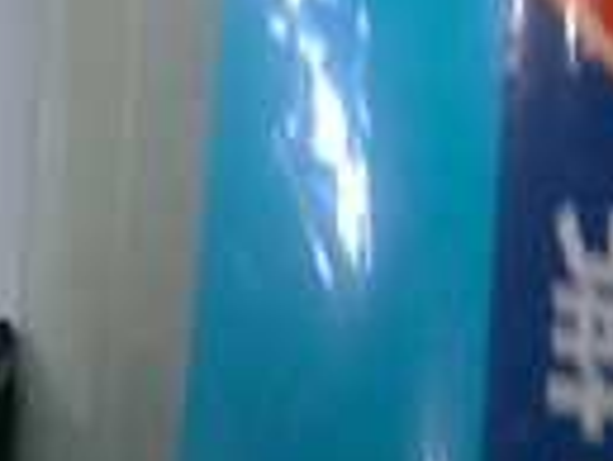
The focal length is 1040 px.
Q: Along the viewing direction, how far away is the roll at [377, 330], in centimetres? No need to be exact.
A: About 6 centimetres from the camera.
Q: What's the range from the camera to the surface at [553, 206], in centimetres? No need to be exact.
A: About 6 centimetres.
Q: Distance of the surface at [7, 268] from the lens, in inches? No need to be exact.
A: The surface at [7, 268] sits about 5 inches away.
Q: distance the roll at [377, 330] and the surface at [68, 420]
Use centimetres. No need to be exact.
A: Just about 2 centimetres.
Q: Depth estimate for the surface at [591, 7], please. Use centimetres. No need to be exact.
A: It's 6 centimetres away.
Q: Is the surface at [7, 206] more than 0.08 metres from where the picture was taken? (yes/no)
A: yes
